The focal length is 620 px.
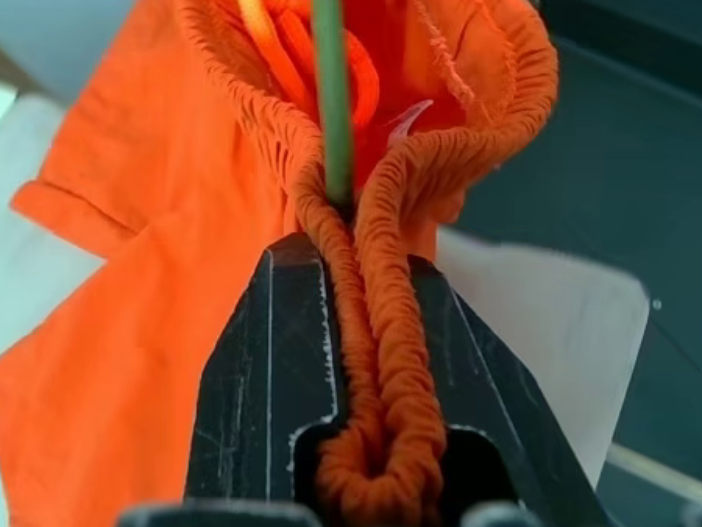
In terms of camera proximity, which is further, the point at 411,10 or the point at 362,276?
the point at 411,10

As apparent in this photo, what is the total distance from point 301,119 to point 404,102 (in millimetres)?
42

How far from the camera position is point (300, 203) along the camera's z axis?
83 mm

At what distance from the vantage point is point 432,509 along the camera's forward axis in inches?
2.32

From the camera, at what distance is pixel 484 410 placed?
0.206ft

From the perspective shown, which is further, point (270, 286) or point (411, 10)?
point (411, 10)

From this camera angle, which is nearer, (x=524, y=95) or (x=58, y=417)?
(x=524, y=95)

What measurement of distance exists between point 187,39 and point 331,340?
87mm

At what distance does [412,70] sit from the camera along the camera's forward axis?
5.23 inches

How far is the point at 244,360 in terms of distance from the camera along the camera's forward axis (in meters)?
0.06

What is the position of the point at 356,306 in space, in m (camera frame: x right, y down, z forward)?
(0.000, 0.005, 0.069)

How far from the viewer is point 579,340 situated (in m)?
0.30

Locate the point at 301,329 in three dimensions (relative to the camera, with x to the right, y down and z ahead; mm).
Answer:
(-5, 7, 65)

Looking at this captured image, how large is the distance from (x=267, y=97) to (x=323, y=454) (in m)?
0.06

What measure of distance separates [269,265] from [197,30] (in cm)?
7.5

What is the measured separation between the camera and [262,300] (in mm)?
69

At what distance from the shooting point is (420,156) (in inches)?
3.19

